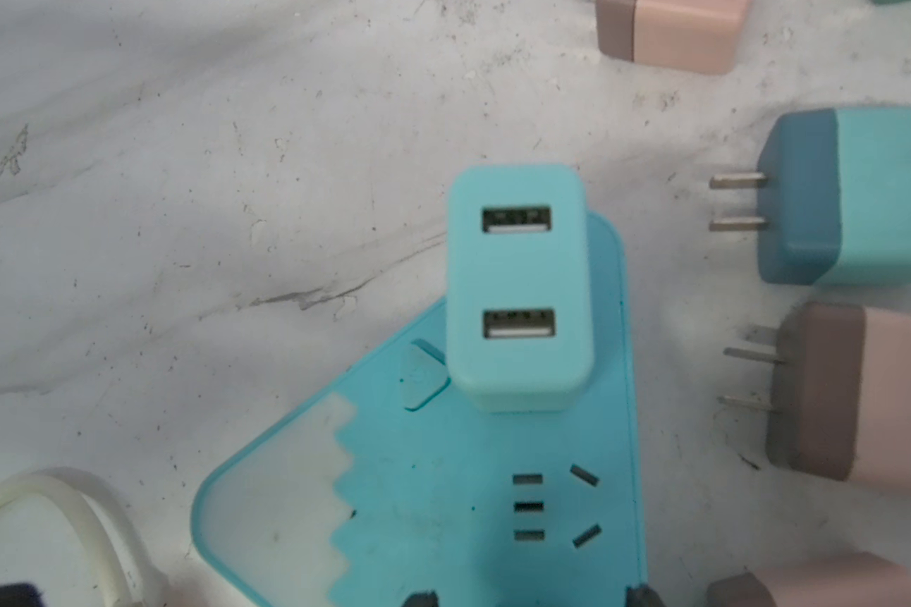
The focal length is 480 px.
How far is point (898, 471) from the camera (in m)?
0.110
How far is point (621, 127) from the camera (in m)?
0.169
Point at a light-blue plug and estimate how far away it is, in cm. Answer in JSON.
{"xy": [518, 270], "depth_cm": 8.1}
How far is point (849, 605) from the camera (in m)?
0.108
